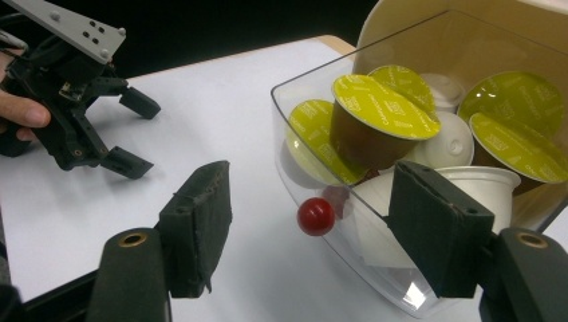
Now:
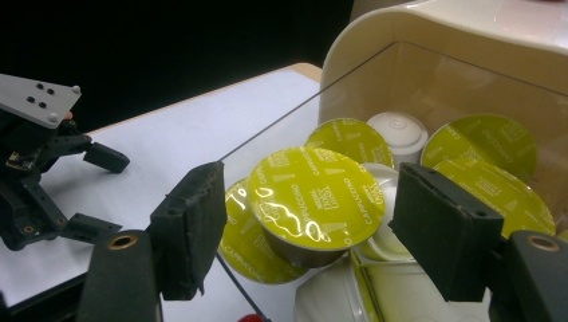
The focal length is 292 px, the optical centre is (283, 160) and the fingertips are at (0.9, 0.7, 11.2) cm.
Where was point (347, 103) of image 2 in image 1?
[394, 61]
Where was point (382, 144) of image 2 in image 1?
[427, 94]
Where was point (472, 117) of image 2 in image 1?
[513, 73]
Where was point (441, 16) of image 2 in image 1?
out of view
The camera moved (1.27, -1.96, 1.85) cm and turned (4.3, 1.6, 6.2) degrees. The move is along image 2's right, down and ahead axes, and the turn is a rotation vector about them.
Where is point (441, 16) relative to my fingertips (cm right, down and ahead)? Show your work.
Same point in image 1: out of view, so can't triangulate
Estimated depth ≈ 10.5 cm
Right of the camera = (x − centre x) × depth / focal length = (441 − 283) × 10.5 / 292 = 5.7 cm
Down from the camera = (y − centre y) × depth / focal length = (16 − 160) × 10.5 / 292 = -5.2 cm
Offset = (right, down, depth) − fingertips = (5.7, -5.2, 10.5) − (0.9, 0.7, 11.2) = (4.8, -5.9, -0.7) cm
Would closing now pinch that exact spot? no
